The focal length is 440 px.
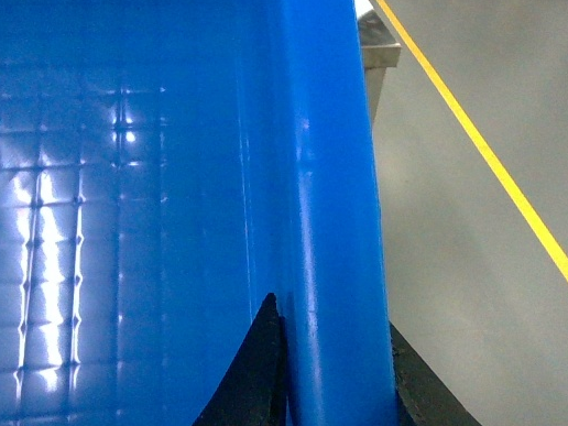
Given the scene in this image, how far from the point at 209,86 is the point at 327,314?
8.15 inches

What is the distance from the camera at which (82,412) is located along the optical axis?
0.204 metres

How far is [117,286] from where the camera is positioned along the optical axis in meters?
0.220

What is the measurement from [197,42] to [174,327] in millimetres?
162

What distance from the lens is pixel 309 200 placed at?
0.076 metres

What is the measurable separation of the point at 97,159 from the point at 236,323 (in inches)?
4.55

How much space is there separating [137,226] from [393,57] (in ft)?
1.714

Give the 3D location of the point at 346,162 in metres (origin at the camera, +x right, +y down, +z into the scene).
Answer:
(0.011, -0.009, 0.077)

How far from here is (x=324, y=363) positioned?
7.0 cm

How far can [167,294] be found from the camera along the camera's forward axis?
22.1 centimetres

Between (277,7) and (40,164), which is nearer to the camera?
(277,7)

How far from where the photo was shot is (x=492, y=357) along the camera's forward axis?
121.4 centimetres

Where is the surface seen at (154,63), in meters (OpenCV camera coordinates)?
(-0.075, -0.087, 0.253)

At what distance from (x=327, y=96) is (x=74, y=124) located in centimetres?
20.5

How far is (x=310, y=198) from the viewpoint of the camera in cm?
7.6

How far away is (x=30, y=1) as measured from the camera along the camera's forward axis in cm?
25.5

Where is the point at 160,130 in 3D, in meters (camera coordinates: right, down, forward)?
(-0.069, -0.046, 0.244)

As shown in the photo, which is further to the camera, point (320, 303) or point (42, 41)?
point (42, 41)

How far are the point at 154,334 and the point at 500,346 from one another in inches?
49.63

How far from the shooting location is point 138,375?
0.688 feet

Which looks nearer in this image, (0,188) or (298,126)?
(298,126)
